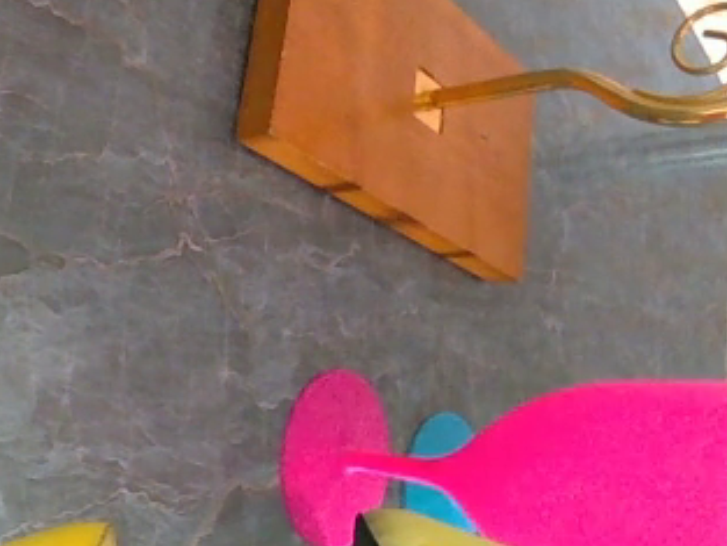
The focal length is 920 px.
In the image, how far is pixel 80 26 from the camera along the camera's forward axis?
0.960ft

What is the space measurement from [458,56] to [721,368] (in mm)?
527

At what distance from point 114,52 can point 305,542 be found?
0.21 meters

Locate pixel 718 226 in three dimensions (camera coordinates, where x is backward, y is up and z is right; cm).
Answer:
(-90.0, 4.5, 32.5)

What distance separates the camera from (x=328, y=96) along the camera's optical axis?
372 millimetres

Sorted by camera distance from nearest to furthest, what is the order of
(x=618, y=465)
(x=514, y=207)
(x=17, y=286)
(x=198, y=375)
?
1. (x=17, y=286)
2. (x=618, y=465)
3. (x=198, y=375)
4. (x=514, y=207)

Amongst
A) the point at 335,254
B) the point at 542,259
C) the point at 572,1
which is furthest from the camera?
the point at 572,1

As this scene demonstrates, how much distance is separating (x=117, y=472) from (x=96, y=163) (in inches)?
4.07

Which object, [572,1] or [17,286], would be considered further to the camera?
[572,1]

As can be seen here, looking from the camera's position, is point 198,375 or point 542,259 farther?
point 542,259

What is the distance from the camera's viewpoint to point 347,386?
15.90 inches

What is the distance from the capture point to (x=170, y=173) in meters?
0.32

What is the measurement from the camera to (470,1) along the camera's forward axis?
1.717 feet

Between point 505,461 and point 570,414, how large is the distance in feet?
0.09

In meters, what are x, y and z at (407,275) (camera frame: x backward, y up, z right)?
(-0.453, -0.001, 0.020)

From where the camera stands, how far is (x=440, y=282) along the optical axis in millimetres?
476

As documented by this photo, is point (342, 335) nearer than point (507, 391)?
Yes

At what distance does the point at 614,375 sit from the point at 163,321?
423 millimetres

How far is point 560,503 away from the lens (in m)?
0.30

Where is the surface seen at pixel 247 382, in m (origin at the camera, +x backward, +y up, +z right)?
(-0.354, -0.042, -0.045)

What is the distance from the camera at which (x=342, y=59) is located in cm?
38.2

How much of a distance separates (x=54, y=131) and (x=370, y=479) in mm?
214

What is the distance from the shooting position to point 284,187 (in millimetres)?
378
